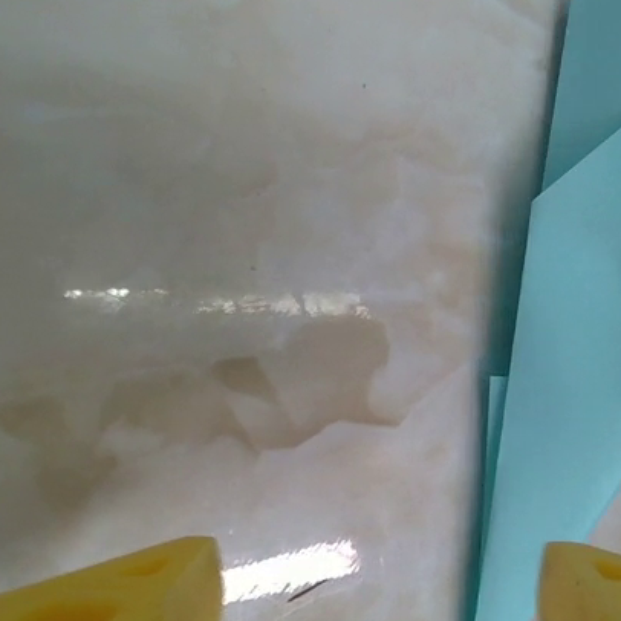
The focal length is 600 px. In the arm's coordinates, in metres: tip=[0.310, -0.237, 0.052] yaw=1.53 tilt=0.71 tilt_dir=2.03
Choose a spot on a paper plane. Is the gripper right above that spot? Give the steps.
Paper plane: pixel (617, 346)
Going straight down, the gripper lands at: (271, 495)
Offset right in the image: about 0.085 m
Offset up in the image: about 0.027 m
Image right, in the arm's axes = (cos(yaw), sin(yaw)) = (cos(1.53), sin(1.53)) = (0.041, 0.999)
Image up, in the arm's axes = (-sin(yaw), cos(yaw)) = (-0.999, 0.041)
Move = offset right * image right + offset up * image up = 0.085 * (0.041, 0.999) + 0.027 * (-0.999, 0.041) = (-0.023, 0.086) m
New position = tip + move = (0.310, -0.237) + (-0.023, 0.086) = (0.287, -0.151) m
Distance to move = sqrt((-0.023)^2 + 0.086^2) = 0.089 m
Lined up (within 0.02 m)? 0.089 >= 0.02, so no
